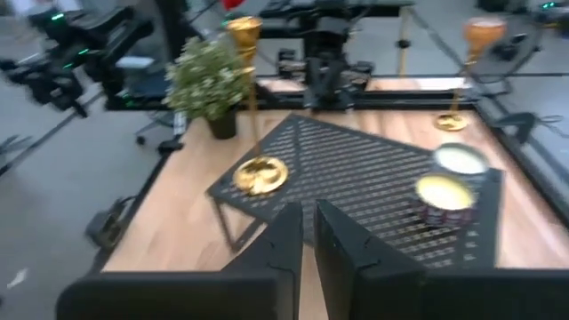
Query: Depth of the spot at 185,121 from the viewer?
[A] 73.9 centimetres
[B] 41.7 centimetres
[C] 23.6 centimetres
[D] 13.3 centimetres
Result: A
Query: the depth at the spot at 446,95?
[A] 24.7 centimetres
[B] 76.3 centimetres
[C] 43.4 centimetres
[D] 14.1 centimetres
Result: B
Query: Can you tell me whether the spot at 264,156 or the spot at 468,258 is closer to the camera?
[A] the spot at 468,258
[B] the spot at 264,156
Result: A
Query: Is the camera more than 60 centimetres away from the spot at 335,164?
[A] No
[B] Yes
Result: A
